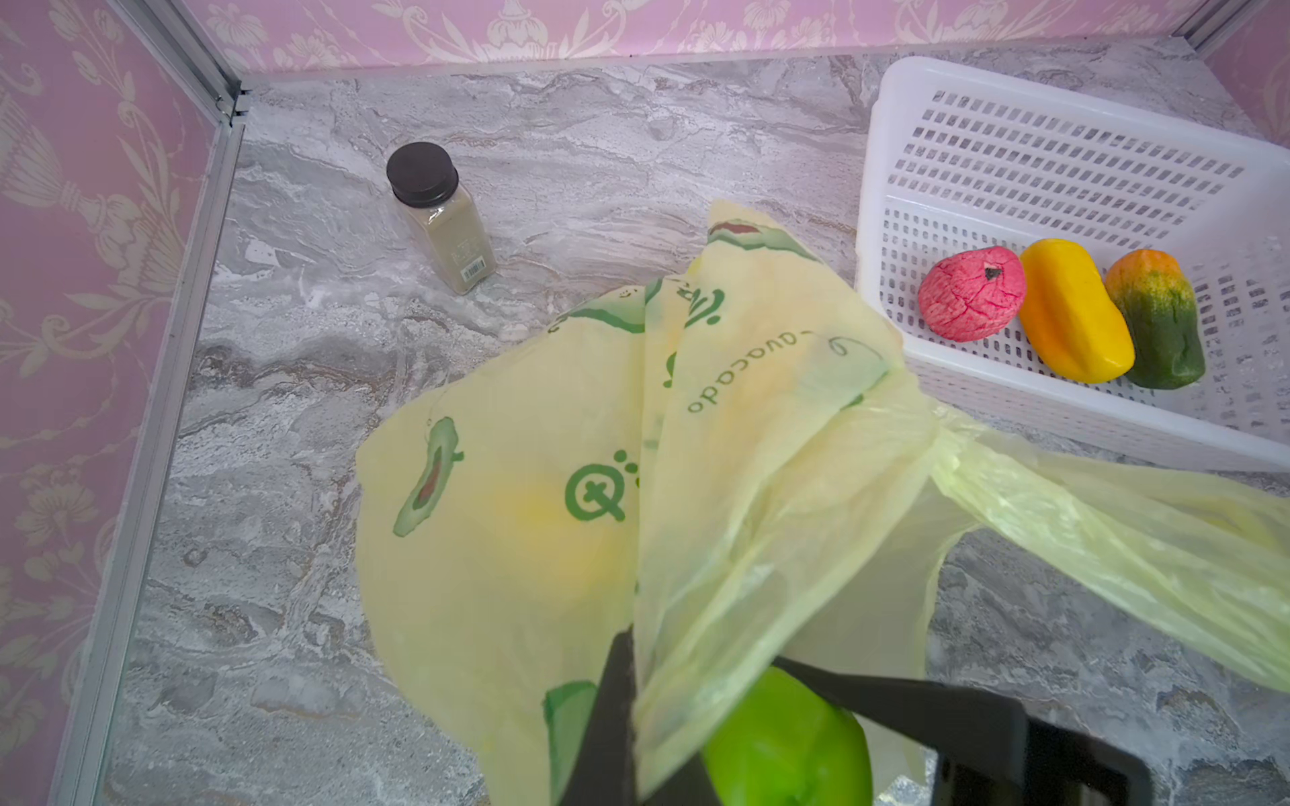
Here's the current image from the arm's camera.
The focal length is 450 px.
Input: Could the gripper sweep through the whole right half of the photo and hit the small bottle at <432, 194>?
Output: No
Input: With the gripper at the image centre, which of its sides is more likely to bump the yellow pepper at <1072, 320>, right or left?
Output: Right
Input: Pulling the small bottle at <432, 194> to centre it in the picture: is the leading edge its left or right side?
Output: Right
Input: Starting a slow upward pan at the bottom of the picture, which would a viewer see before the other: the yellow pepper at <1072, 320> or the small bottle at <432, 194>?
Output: The yellow pepper
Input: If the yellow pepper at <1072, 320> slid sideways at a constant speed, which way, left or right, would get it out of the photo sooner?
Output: Right
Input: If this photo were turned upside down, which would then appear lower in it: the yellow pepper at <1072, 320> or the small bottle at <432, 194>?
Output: The small bottle
